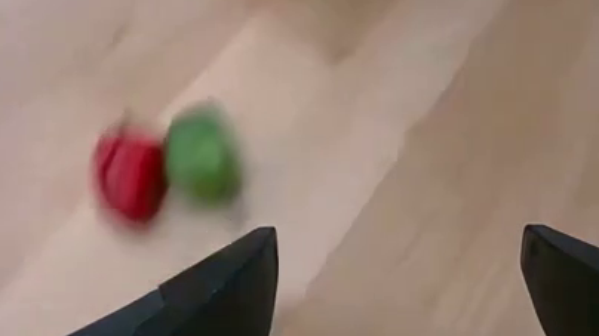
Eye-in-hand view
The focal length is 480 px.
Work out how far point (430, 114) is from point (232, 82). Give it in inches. It's about 3.7 inches.
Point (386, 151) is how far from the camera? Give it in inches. Estimated at 8.5 inches.
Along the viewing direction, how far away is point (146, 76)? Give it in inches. 8.7 inches, roughly.
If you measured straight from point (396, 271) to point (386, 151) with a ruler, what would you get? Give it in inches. About 2.1 inches, straight-line.
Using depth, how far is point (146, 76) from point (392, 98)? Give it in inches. The distance is about 4.4 inches.
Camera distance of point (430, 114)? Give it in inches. I'd say 8.8 inches.
